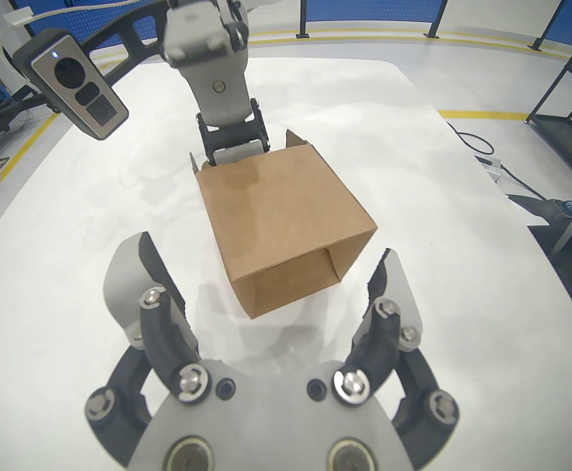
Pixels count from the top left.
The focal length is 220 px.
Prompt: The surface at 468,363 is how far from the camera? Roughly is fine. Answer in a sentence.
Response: The surface at 468,363 lies at roughly 0.14 m from the camera.

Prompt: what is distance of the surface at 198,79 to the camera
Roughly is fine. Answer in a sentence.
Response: The photo places the surface at 198,79 at a depth of 0.13 m.

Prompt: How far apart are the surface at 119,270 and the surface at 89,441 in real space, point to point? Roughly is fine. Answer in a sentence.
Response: The vector from the surface at 119,270 to the surface at 89,441 has a length of 0.14 m.

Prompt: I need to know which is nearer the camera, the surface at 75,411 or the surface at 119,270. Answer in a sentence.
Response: The surface at 75,411 and the surface at 119,270 differ in depth, and the closer of them is the surface at 119,270.

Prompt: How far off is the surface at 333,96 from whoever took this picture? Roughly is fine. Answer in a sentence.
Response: From the lens, the surface at 333,96 is about 0.36 m away.

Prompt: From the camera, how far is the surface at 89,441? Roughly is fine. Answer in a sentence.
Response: Looking through the camera, the surface at 89,441 is about 0.12 m away.

